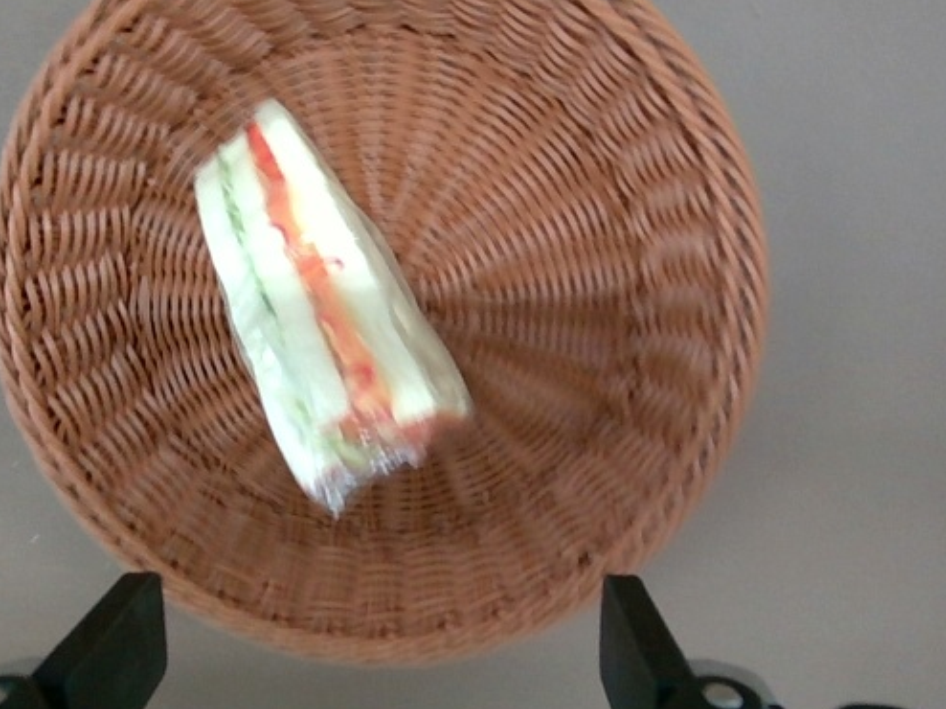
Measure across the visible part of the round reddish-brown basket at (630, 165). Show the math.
Actual size ~ 28.8 cm
Opposite edges: (9, 139), (743, 406)
Apparent size = sqrt((743 - 9)**2 + (406 - 139)**2) = 781 px
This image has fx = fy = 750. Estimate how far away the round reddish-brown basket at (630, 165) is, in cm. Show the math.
Depth = focal length * actual size / apparent size = 750 * 28.8 / 781 = 27.7 cm
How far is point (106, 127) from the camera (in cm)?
28.4
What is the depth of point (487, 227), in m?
0.31
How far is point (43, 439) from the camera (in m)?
0.29
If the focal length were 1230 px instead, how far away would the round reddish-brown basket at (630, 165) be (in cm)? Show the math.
Depth = focal length * actual size / apparent size = 1230 * 28.8 / 781 = 45.4 cm
